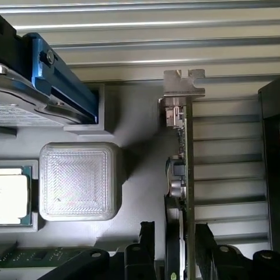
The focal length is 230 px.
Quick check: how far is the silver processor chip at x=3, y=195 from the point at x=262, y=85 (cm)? ~27.0 cm
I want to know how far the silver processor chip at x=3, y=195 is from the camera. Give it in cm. ~21.1 cm
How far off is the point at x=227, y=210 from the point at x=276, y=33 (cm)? ~19.1 cm
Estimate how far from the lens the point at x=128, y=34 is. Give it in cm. ~23.7 cm
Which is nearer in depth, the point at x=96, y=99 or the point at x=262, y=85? the point at x=96, y=99
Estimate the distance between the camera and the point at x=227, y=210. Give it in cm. ~22.2 cm
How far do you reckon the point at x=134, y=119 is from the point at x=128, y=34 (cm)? ~9.0 cm
